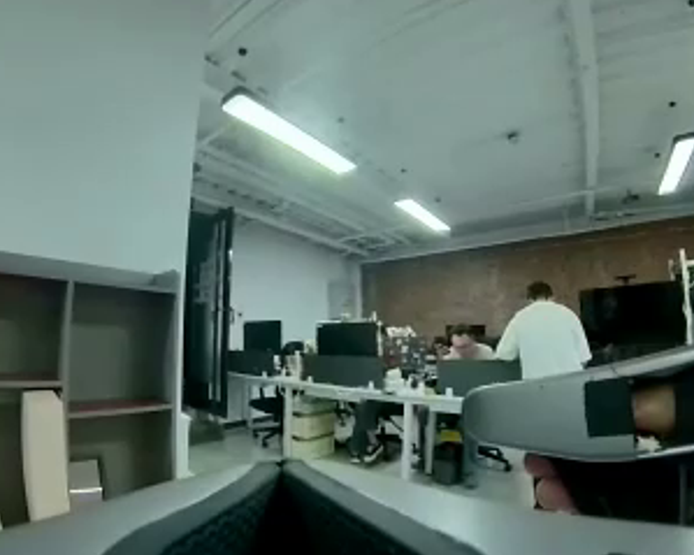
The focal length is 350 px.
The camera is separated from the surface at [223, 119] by 2388mm.
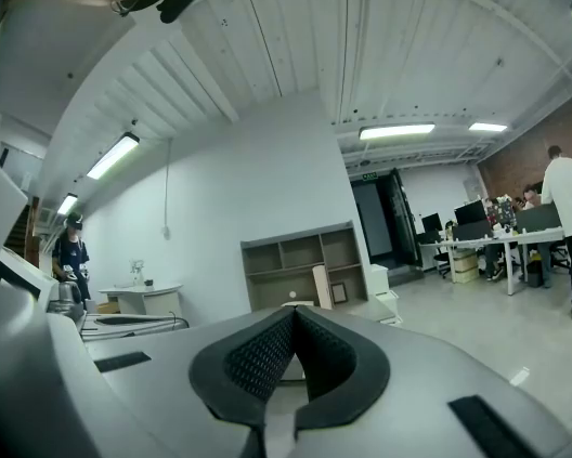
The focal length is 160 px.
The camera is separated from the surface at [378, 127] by 1620mm.
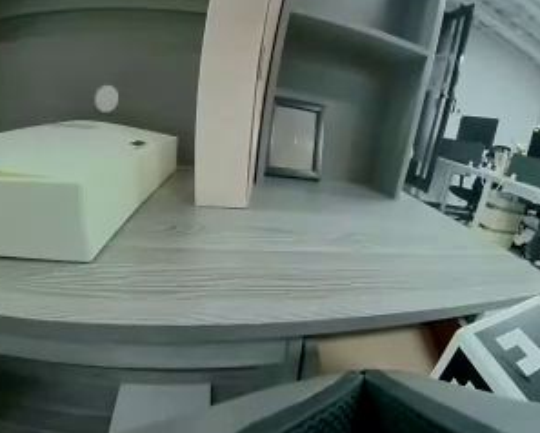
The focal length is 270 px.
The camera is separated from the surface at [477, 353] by 88mm.
